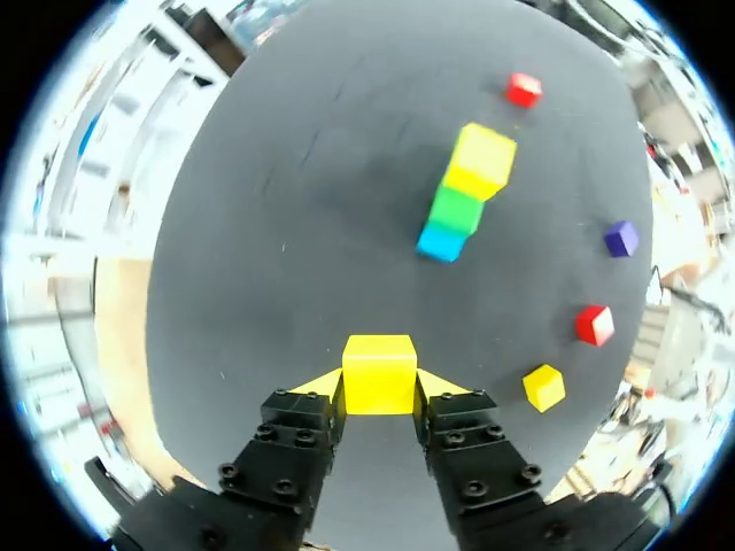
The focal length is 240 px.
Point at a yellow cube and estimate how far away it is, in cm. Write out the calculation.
Position in the image: (379, 370)
Opposite edges: (342, 375), (416, 375)
Span in pixels = 416 - 342 = 74 px
True span ≈ 3.2 cm
Distance from the camera = focal length × true span / span in pixels = 240 × 3.2 / 74 = 10.4 cm
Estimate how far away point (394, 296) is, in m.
0.205
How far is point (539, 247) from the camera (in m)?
0.190
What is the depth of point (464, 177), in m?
0.119
